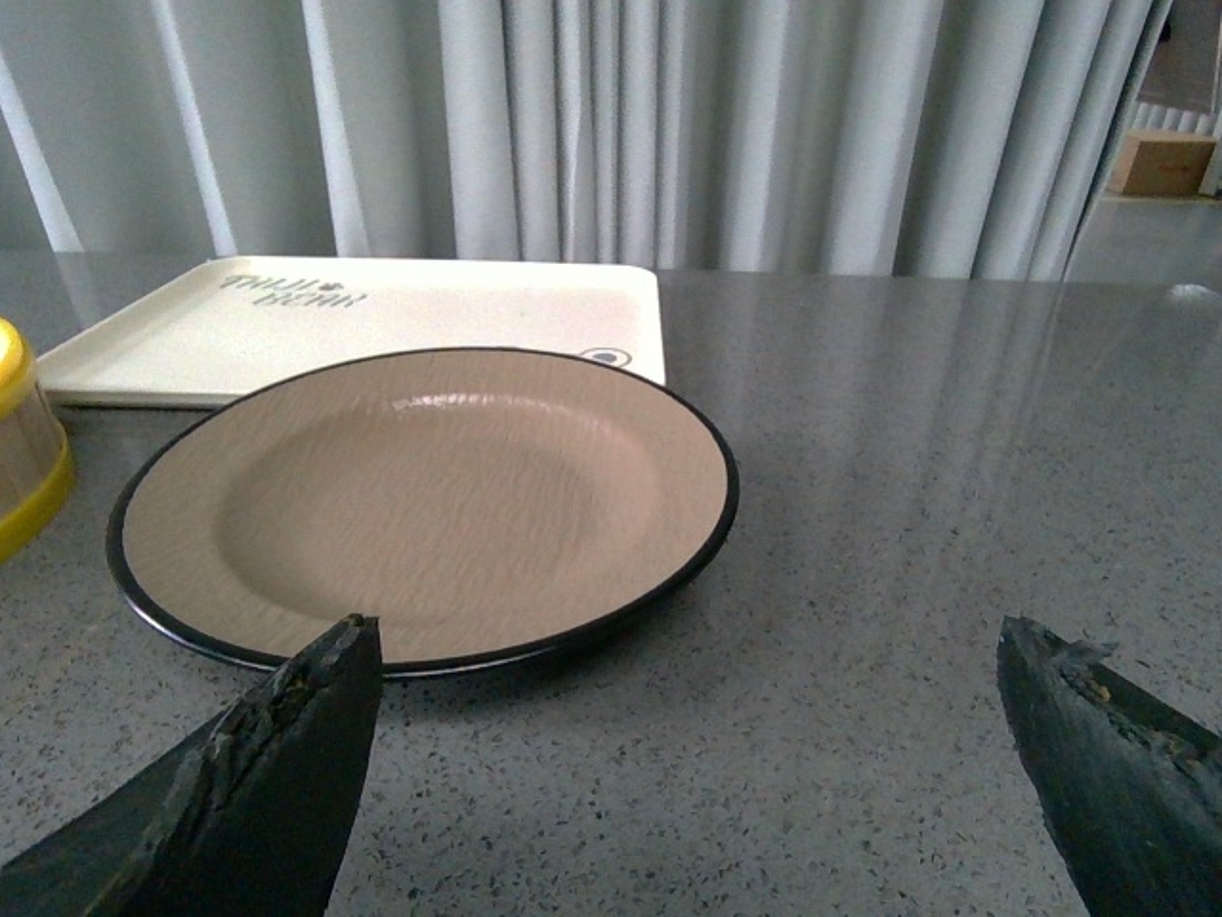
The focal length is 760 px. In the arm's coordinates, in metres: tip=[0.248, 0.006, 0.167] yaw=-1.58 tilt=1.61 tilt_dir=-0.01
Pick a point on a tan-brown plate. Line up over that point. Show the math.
Tan-brown plate: pixel (493, 501)
Going straight down, the gripper lands: below the picture
Error right in the picture ≈ -0.061 m
Error up in the picture ≈ 0.199 m
Picture right, in the arm's axes = (cos(yaw), sin(yaw)) = (cos(-1.58), sin(-1.58)) = (-0.009, -1.000)
Picture up, in the arm's axes = (-sin(yaw), cos(yaw)) = (1.000, -0.009)
Move = error right × picture right + error up × picture up = -0.061 × (-0.009, -1.000) + 0.199 × (1.000, -0.009) = (0.200, 0.059) m
Goal = tip + move = (0.248, 0.006) + (0.200, 0.059) = (0.448, 0.065) m
Distance to move = √(0.200² + 0.059²) = 0.209 m
Lined up already (within 0.02 m)? 0.209 ≥ 0.02, so no
